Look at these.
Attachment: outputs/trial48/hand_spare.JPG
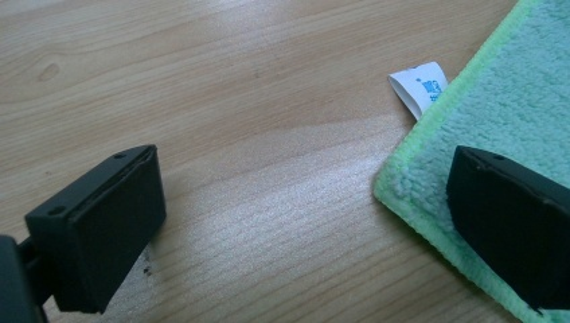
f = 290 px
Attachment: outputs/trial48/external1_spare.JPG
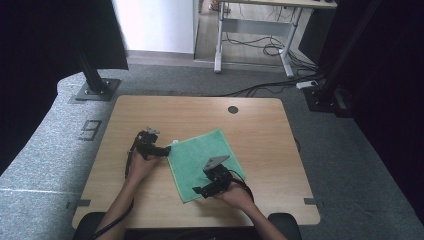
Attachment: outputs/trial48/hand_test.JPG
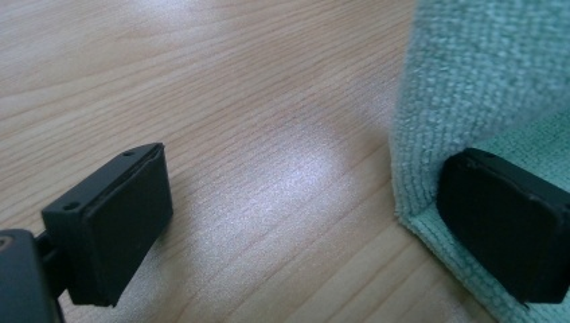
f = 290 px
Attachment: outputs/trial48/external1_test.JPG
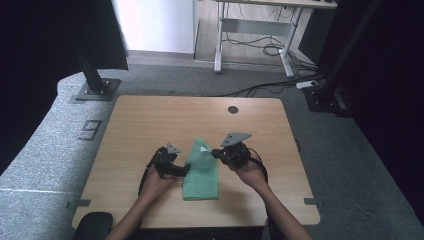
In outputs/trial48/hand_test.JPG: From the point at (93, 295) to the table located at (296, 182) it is 6 cm.
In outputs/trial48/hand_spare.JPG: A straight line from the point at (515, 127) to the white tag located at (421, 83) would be 4 cm long.
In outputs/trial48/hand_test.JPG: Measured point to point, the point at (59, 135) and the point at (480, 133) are 14 cm apart.
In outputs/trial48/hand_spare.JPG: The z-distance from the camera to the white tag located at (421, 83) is 12 cm.
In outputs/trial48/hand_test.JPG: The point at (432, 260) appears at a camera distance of 9 cm.
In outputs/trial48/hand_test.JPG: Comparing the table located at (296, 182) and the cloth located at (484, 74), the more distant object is the table.
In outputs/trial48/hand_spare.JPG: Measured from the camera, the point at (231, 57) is 12 cm away.
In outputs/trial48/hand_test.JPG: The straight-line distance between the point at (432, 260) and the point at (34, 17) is 19 cm.
